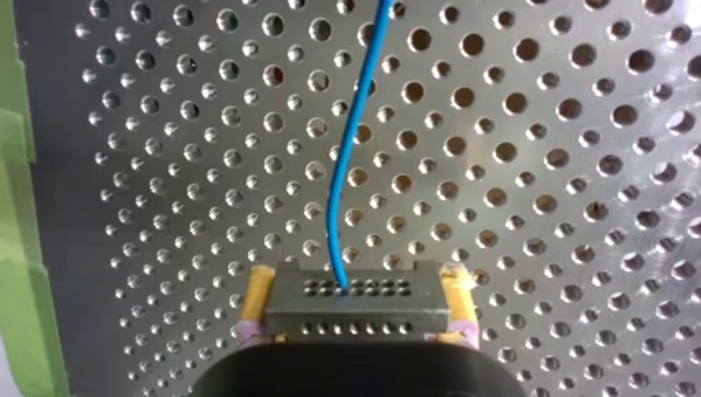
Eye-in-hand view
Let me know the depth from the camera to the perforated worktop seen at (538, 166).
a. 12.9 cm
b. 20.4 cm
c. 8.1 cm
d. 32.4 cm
b
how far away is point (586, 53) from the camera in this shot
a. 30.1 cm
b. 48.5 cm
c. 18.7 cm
c
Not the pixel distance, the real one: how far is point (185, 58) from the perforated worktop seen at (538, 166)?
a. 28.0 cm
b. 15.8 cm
b
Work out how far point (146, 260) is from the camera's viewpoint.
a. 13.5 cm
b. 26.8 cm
b
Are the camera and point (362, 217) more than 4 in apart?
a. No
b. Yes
b
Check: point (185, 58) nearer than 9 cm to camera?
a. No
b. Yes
a
